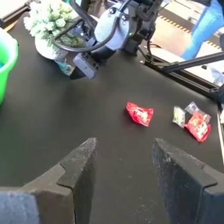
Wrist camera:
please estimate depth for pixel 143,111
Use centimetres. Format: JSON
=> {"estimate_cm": 53}
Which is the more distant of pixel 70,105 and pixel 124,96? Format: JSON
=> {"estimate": "pixel 124,96"}
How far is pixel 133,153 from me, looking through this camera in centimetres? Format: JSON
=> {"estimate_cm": 46}
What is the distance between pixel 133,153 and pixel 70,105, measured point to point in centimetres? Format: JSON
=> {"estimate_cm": 19}
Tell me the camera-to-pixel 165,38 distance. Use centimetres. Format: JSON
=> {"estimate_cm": 294}
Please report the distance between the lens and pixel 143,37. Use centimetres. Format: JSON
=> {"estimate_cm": 64}
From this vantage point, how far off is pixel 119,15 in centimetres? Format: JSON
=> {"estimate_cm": 34}
